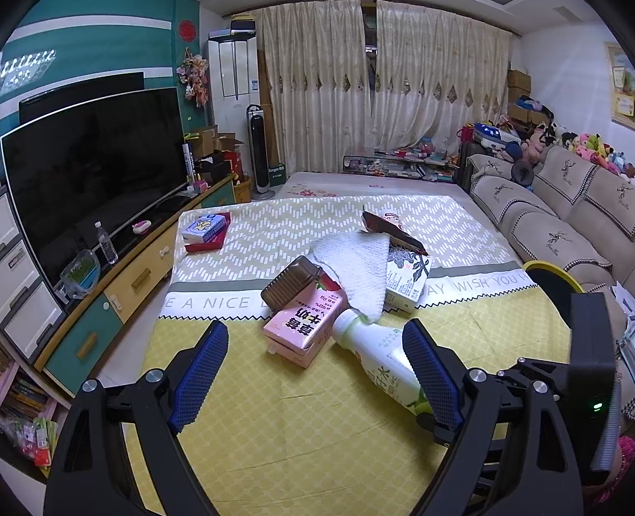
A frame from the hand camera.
Query: depth of point (443, 193)
Give it in m. Reply in plain English.
Result: Its depth is about 2.05 meters.
Query: what depth is the pink carton at (304, 326) at
Give it in m. Reply in plain English.
Result: Approximately 0.23 meters.
Query: Please tell me the depth of point (237, 62) as seen from the camera. Give it in m. Reply in plain English.
Result: Maybe 1.82 meters.
